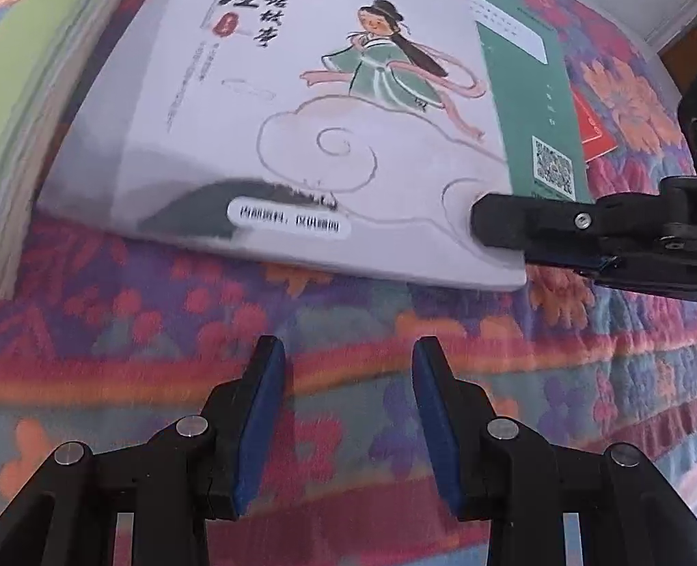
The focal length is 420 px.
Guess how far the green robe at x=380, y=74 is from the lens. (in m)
0.157 metres
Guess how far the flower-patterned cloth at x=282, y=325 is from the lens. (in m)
0.129 metres
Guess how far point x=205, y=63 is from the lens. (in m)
0.129 metres
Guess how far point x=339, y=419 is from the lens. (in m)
0.124 metres
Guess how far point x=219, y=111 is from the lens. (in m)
0.127 metres
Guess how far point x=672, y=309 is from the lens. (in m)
0.217 metres
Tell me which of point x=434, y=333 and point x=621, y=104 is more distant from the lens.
Point x=621, y=104
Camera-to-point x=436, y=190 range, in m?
0.149 metres
